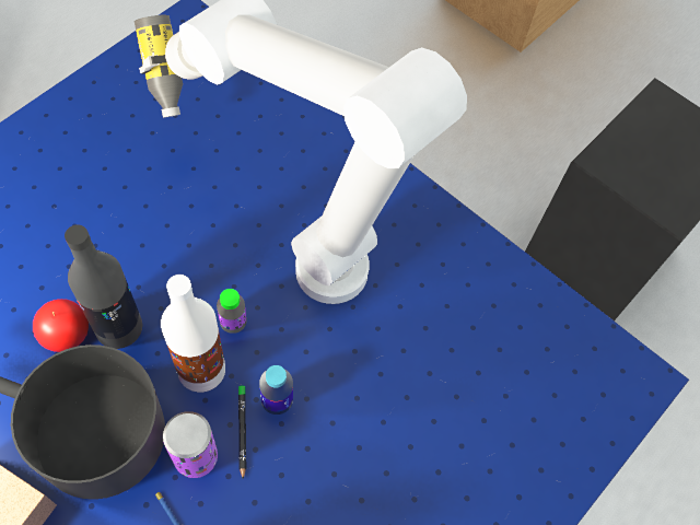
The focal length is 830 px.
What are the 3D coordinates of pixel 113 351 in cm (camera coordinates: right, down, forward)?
(-34.6, 13.0, 120.3)

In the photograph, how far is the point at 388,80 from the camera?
88.7cm

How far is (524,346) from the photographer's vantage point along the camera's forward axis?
1366mm

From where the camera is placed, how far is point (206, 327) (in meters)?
1.128

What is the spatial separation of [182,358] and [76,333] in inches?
8.22

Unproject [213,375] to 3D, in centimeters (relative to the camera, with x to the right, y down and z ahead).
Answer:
(-20.8, 17.2, 125.7)

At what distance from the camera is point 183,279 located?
1051 mm

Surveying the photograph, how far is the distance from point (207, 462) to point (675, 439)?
1.552 meters

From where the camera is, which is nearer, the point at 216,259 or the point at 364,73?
the point at 364,73

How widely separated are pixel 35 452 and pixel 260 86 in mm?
778

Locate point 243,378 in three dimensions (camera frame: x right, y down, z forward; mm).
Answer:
(-169, 185, 1309)

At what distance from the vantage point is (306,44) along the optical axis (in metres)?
1.004

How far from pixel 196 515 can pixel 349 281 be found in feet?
1.427

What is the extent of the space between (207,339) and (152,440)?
171 mm

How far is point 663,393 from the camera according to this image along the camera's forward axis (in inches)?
52.85

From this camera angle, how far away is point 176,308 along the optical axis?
1078 mm

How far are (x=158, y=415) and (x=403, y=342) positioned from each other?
0.411 metres

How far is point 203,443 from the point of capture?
113.4 cm

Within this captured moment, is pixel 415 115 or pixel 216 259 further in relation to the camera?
pixel 216 259

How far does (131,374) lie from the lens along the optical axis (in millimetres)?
1265
